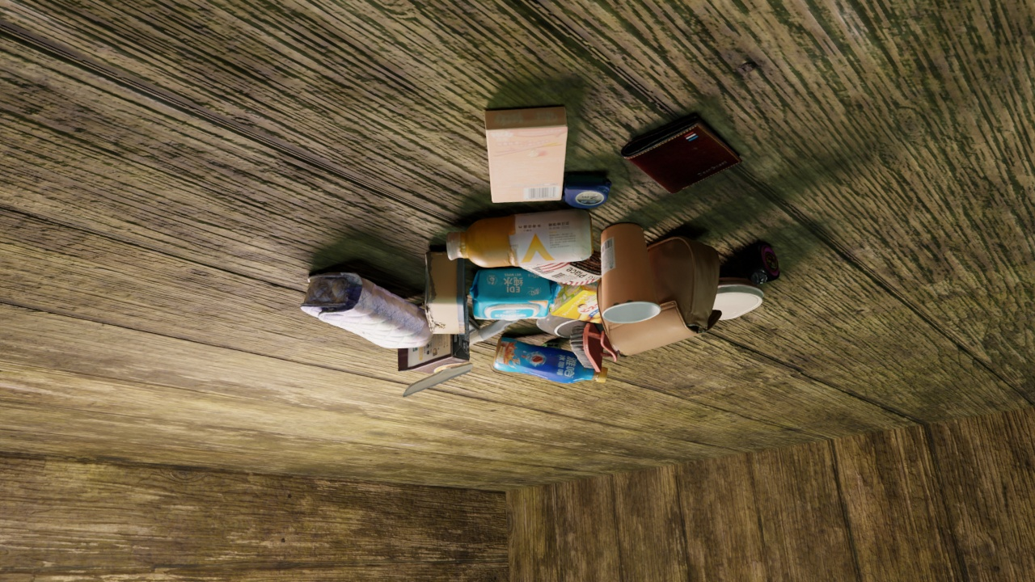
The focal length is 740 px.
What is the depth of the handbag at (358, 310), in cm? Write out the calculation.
Edge pixels: (308, 284), (431, 337)
Real span: about 20.8 cm
Apparent span = sqrt((431 - 308)^2 + (337 - 284)^2) = 134 px
Distance from the camera = focal length * real span / apparent span = 740 * 20.8 / 134 = 114.9 cm
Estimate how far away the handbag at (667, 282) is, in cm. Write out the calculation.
Edge pixels: (628, 224), (628, 356)
Real span: about 19.3 cm
Apparent span = 356 - 224 = 132 px
Distance from the camera = focal length * real span / apparent span = 740 * 19.3 / 132 = 108.2 cm
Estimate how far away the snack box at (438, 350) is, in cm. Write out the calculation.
Edge pixels: (397, 354), (469, 352)
Real span: about 11.9 cm
Apparent span = sqrt((469 - 397)^2 + (354 - 352)^2) = 72 px
Distance from the camera = focal length * real span / apparent span = 740 * 11.9 / 72 = 122.3 cm
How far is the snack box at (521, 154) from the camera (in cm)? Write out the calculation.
Edge pixels: (526, 108), (526, 202)
Real span: about 10.4 cm
Apparent span = 202 - 108 = 94 px
Distance from the camera = focal length * real span / apparent span = 740 * 10.4 / 94 = 81.9 cm
